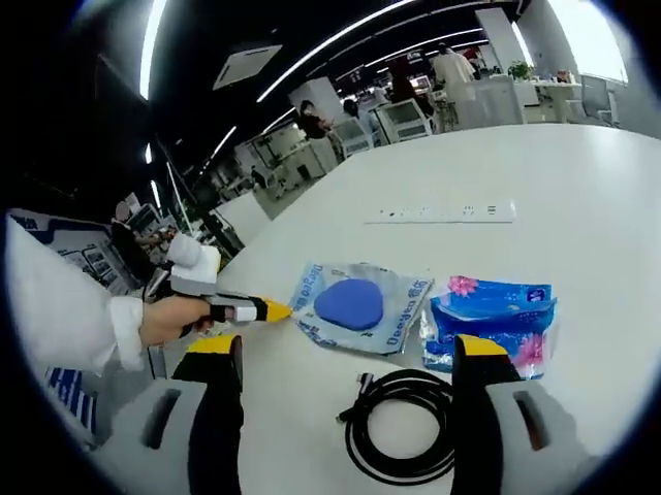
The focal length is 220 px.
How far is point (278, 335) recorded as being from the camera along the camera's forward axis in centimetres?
30.6

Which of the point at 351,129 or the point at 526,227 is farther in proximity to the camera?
the point at 351,129

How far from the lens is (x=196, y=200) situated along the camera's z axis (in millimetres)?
645

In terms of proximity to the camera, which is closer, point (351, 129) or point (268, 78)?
point (351, 129)

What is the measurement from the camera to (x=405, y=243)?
0.344 metres

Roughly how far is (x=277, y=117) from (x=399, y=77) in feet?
11.308

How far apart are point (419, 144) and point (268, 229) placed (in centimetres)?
64.9

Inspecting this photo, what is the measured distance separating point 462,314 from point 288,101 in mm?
5776

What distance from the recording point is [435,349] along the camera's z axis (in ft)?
0.589

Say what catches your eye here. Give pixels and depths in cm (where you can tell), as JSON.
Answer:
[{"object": "blue tissue pack", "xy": [491, 309]}, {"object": "coiled black cable", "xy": [408, 425]}, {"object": "long white power strip", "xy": [444, 212], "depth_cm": 35.5}]

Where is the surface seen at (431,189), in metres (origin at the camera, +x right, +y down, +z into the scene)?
(0.197, -0.114, 0.442)

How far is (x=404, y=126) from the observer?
2280mm

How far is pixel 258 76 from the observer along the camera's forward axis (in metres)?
3.086

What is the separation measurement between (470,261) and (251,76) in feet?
14.683

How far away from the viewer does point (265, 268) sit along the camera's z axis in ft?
1.667

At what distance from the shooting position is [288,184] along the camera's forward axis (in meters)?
4.619

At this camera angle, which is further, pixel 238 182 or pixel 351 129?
pixel 238 182

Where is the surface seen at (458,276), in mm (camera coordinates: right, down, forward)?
(137, 42, 228)
